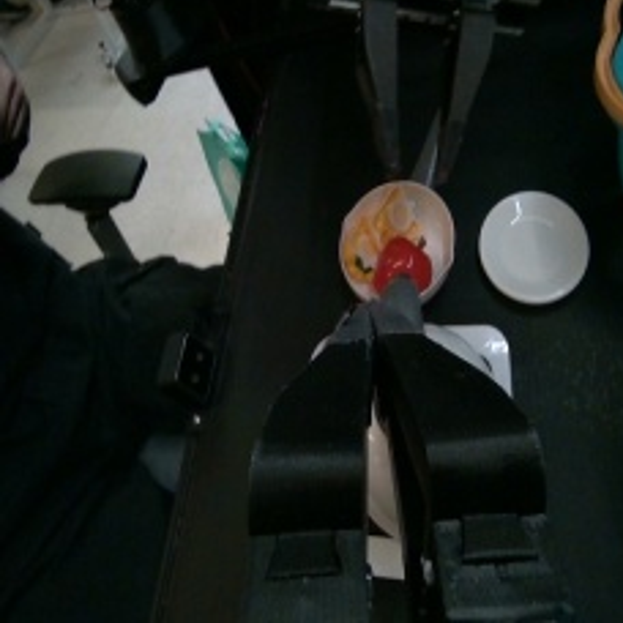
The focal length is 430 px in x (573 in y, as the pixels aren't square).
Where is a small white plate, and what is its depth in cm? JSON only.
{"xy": [534, 247], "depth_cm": 42.7}
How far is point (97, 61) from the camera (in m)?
2.847
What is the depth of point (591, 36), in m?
0.541
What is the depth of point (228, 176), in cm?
157.5
